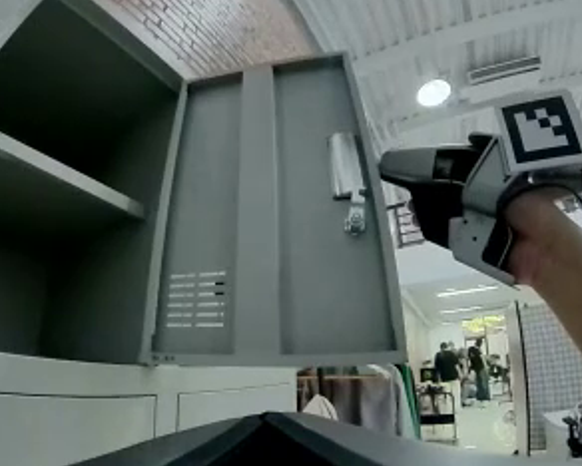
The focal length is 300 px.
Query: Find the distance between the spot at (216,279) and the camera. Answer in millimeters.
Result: Roughly 316 millimeters.
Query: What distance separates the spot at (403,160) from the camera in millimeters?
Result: I'd estimate 278 millimeters.
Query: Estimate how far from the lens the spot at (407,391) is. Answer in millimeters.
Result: Estimated at 1266 millimeters.
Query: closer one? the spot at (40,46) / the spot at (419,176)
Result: Should be the spot at (419,176).
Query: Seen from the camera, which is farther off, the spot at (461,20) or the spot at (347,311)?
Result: The spot at (461,20) is further away.
